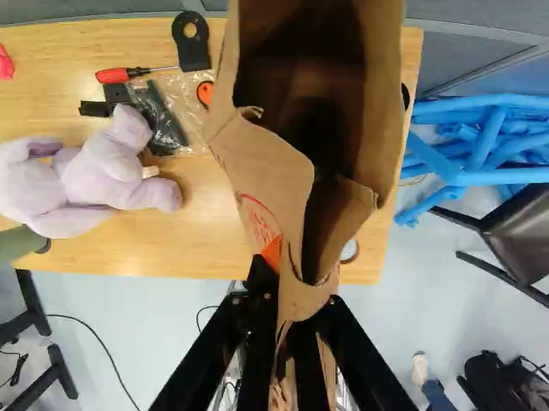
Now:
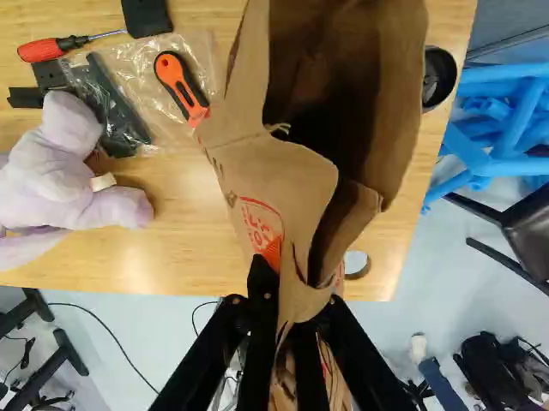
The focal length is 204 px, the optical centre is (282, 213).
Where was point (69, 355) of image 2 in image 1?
[60, 375]
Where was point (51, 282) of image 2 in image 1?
[80, 267]
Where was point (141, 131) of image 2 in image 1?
[181, 137]
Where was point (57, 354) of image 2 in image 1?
[48, 373]
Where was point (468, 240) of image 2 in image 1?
[458, 253]
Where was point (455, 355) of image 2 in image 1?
[459, 378]
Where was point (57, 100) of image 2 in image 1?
[124, 109]
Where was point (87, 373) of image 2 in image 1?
[75, 396]
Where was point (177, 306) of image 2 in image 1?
[176, 321]
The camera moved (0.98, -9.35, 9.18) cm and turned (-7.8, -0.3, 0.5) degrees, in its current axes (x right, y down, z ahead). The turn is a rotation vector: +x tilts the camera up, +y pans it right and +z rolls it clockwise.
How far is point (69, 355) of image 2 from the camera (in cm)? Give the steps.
In image 1: (60, 375)
Lens distortion: too large to triangulate
Depth ~ 164.5 cm
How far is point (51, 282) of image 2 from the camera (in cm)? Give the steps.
In image 1: (80, 267)
Lens distortion: too large to triangulate
Depth ~ 48.4 cm
